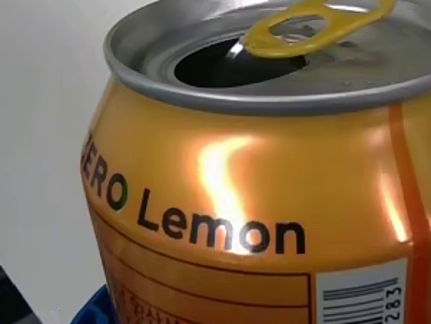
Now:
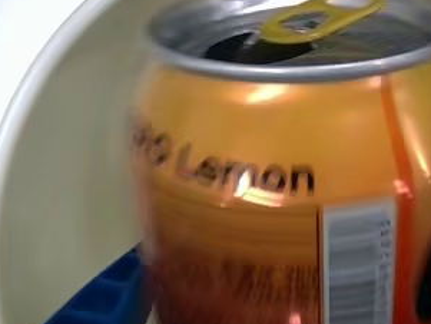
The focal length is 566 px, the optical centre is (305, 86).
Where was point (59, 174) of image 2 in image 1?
out of view
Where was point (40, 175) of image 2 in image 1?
out of view
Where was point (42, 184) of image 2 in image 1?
out of view
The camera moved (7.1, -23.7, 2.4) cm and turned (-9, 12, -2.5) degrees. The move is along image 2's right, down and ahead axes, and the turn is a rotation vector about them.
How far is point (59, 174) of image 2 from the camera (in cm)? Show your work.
Same point in image 1: out of view, so can't triangulate
Depth ≈ 19.3 cm
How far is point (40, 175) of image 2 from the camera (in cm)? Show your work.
Same point in image 1: out of view, so can't triangulate
Depth ≈ 18.2 cm
